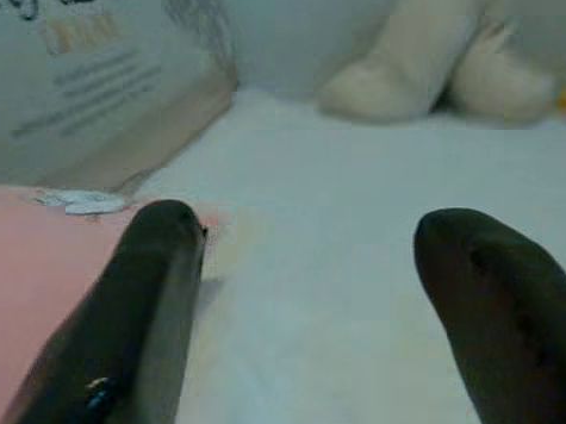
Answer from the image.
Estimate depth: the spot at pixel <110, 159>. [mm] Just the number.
656
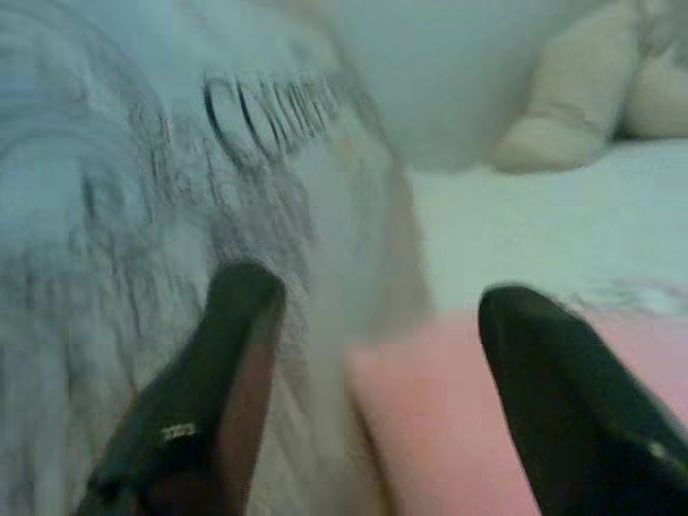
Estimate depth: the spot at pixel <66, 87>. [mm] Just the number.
163
